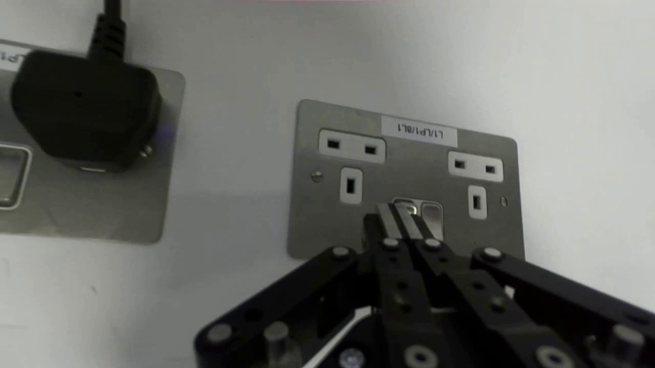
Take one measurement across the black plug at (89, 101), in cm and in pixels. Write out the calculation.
Actual size ≈ 5.0 cm
Opposite edges: (35, 140), (139, 67)
Size in pixels = √((139 - 35)² + (140 - 67)²) = 127 px
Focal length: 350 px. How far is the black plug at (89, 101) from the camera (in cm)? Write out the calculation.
Distance from the camera = focal length × actual size / size in pixels = 350 × 5.0 / 127 = 13.8 cm
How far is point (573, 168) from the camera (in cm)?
23.8
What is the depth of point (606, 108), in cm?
25.9
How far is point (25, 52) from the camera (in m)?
0.161
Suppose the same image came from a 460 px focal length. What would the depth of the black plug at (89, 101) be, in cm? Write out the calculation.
Distance from the camera = focal length × actual size / size in pixels = 460 × 5.0 / 127 = 18.1 cm
